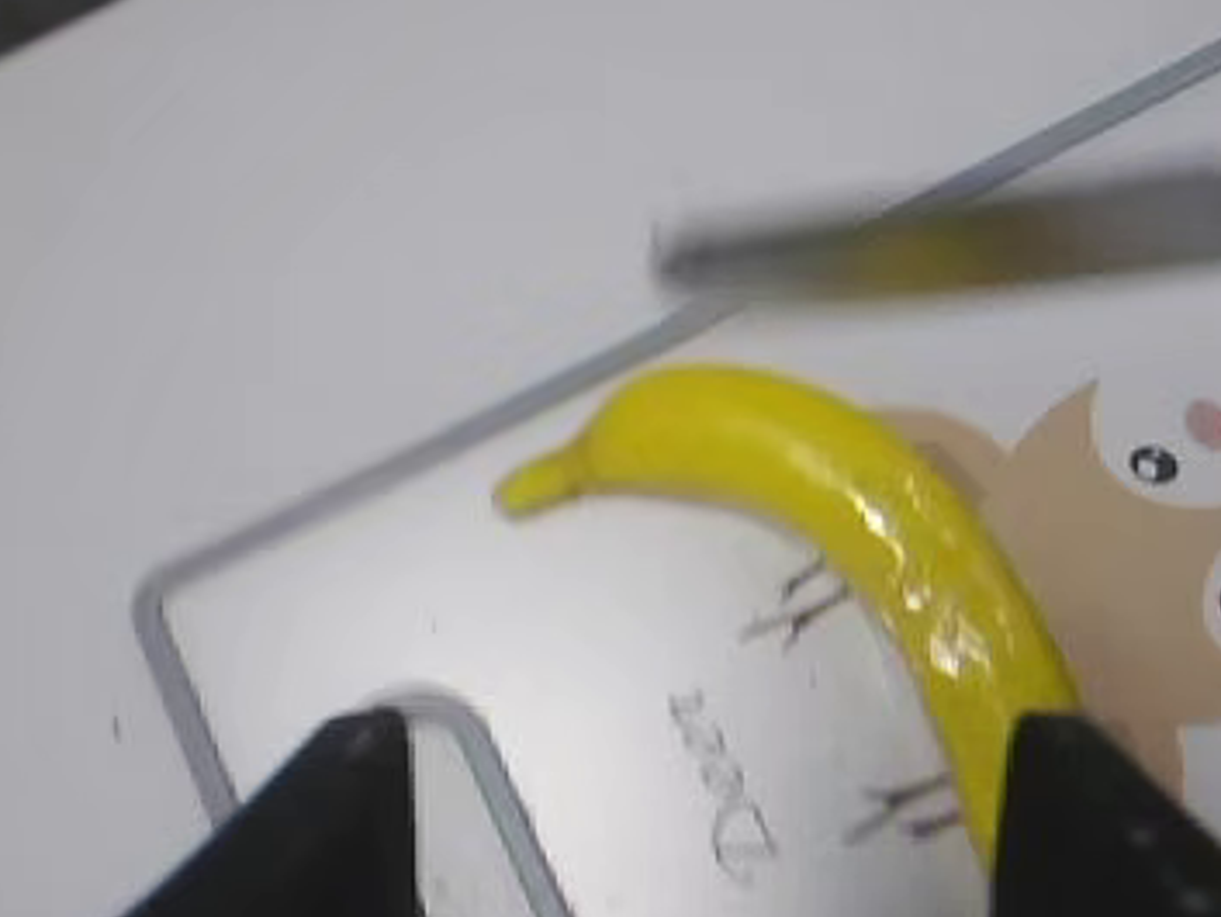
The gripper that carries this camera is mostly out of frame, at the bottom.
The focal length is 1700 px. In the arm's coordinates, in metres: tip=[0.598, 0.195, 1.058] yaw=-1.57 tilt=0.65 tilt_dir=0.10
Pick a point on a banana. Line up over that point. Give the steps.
Banana: at (755, 441)
Where the gripper would land: (766, 868)
Error right in the picture: about -0.001 m
Error up in the picture: about 0.093 m
Picture right, in the arm's axes = (cos(yaw), sin(yaw)) = (cos(-1.57), sin(-1.57)) = (0.001, -1.000)
Picture up, in the arm's axes = (-sin(yaw), cos(yaw)) = (1.000, 0.001)
Move = error right * picture right + error up * picture up = -0.001 * (0.001, -1.000) + 0.093 * (1.000, 0.001) = (0.093, 0.001) m
Target = tip + move = (0.598, 0.195) + (0.093, 0.001) = (0.691, 0.196) m
Length of the move = sqrt(0.093^2 + 0.001^2) = 0.093 m
Lined up already (within 0.02 m)? 0.093 >= 0.02, so no
